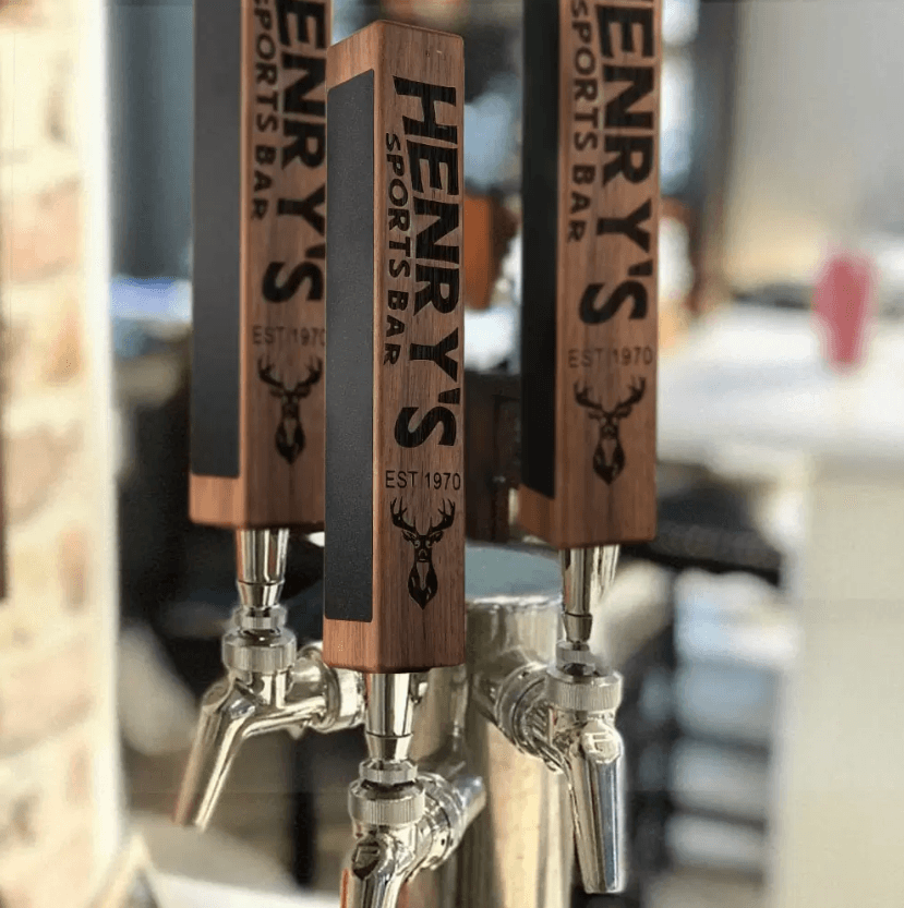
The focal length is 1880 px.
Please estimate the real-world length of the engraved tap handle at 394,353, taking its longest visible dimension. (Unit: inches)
Maybe 9.4 in.
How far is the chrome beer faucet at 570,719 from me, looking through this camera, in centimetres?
Looks like 76.4 cm.
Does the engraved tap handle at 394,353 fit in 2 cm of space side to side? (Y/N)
N
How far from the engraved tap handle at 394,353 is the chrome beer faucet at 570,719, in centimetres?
~17.5 cm
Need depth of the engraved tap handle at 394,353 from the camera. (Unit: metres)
About 0.695 m from the camera.
